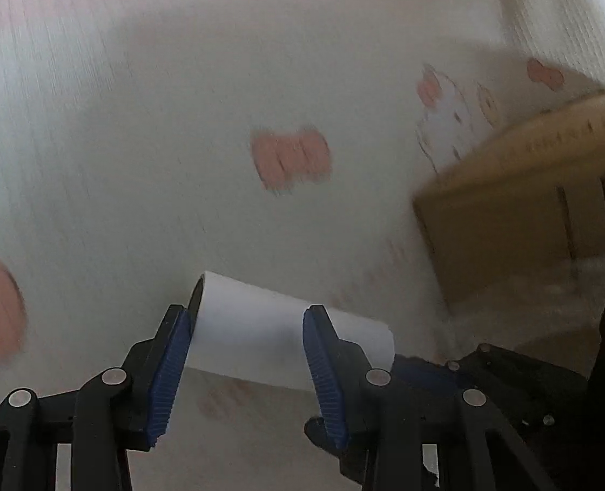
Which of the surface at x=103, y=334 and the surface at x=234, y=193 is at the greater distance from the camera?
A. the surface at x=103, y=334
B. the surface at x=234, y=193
B
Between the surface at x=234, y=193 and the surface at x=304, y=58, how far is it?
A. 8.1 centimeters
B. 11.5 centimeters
B
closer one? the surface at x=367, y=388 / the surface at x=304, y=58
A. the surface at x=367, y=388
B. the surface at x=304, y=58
A
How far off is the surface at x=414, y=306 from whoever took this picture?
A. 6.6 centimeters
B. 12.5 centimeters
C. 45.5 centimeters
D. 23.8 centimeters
D
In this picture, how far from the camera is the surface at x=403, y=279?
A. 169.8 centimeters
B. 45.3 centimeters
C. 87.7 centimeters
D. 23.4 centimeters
D
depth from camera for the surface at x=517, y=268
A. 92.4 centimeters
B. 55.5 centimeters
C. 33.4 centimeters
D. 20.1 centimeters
D
